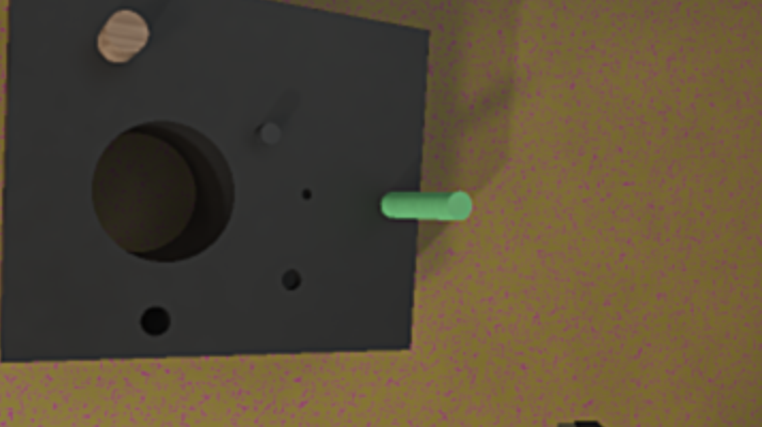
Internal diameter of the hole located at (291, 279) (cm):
0.8
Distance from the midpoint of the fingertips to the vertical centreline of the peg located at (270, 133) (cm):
8.2
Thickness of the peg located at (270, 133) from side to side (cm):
0.8
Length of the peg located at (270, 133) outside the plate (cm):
0.8
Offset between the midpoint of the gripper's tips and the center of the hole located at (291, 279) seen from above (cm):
7.1
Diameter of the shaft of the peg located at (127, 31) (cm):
1.2
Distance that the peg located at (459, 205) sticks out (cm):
4.9
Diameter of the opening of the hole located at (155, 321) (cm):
1.1
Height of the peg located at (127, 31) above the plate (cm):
2.2
